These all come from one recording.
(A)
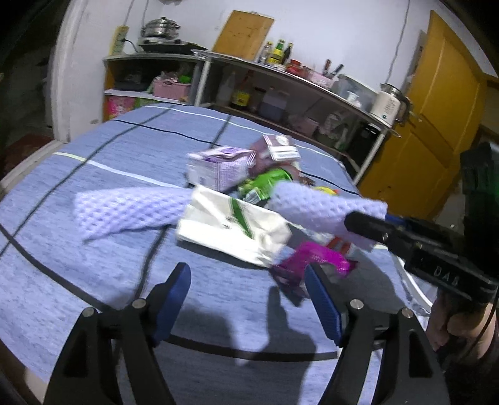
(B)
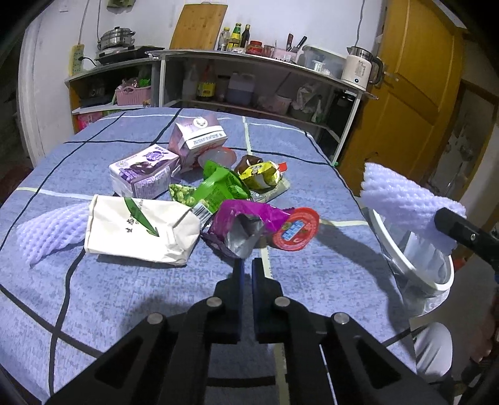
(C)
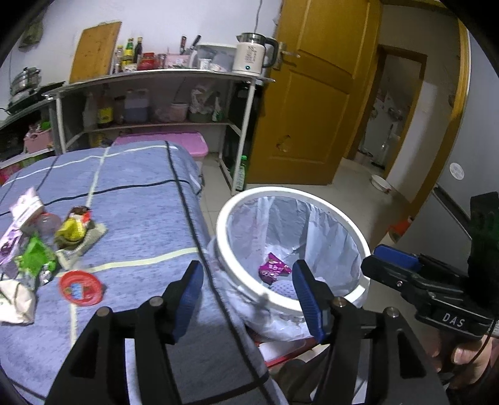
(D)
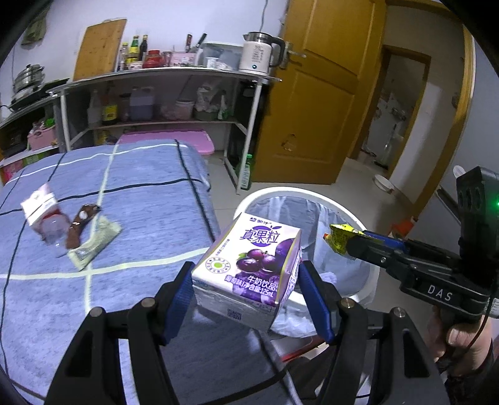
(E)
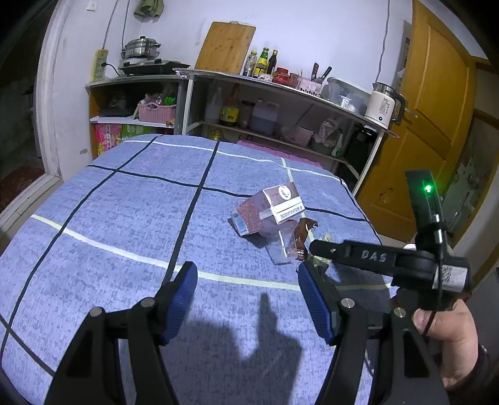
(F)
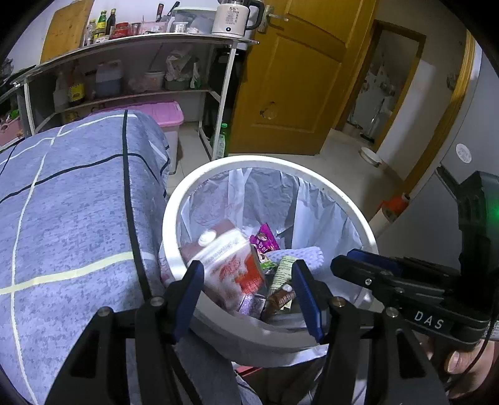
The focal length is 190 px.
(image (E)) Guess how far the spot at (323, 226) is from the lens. 28.4 centimeters or so.
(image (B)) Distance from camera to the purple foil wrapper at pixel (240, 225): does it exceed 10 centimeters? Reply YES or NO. YES
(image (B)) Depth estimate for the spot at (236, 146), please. It's 31.5 centimeters away.
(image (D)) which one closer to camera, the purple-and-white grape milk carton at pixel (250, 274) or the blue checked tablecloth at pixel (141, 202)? Should be the purple-and-white grape milk carton.
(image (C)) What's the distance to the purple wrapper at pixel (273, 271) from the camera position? Approximately 37.1 centimeters.
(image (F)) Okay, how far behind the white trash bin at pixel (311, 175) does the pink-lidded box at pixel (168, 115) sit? Close to 47.8 centimeters.
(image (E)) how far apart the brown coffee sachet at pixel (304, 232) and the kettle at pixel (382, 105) About 92.1 centimeters, straight-line.
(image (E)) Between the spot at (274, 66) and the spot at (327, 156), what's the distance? 68.5 centimeters
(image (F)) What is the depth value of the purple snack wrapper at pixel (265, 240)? 32.6 centimeters or so.
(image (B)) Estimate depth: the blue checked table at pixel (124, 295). The camera is 11.3 centimeters from the blue checked table at pixel (124, 295).
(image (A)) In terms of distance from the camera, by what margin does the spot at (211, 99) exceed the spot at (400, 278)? Close to 83.4 centimeters.
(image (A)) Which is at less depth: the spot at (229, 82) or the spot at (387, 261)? The spot at (387, 261) is the nearer one.
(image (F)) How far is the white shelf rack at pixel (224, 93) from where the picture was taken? It's 75.8 centimeters away.
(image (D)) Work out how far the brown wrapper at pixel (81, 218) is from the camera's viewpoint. About 18.3 centimeters from the camera.
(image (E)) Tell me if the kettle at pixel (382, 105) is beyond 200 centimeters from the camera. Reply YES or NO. NO
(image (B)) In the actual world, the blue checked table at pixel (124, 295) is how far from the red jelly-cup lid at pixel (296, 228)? That's roughly 15.1 centimeters.
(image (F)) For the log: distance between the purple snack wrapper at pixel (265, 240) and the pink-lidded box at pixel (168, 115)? approx 75.9 centimeters
